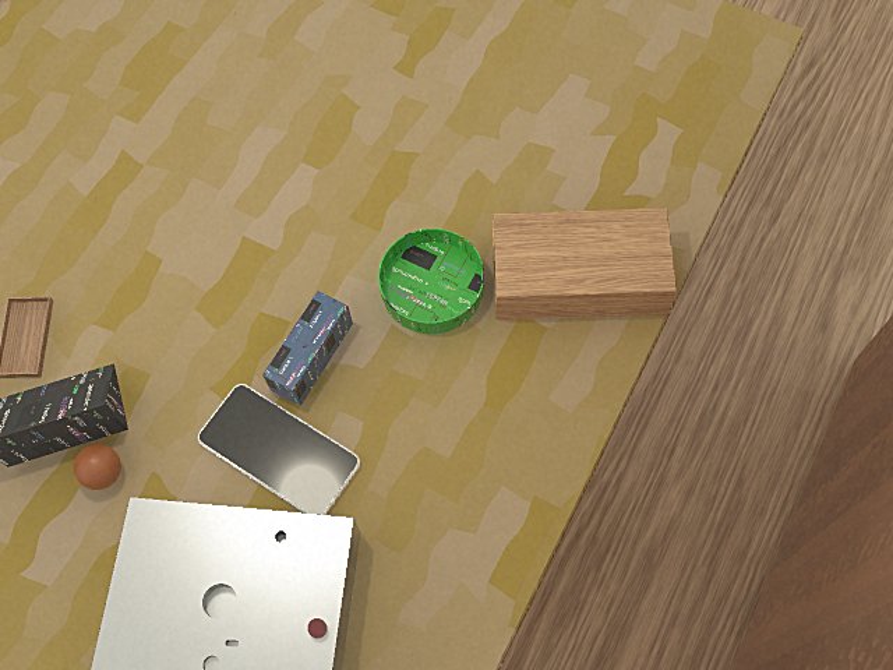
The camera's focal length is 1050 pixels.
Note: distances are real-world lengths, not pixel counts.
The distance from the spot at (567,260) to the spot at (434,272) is 5.6 inches.
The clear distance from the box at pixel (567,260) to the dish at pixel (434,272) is 0.4 inches.
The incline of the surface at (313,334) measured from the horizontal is 0 deg.
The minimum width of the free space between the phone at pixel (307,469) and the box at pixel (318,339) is 0.4 inches.
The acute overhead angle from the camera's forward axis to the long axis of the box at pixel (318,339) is 33 deg.
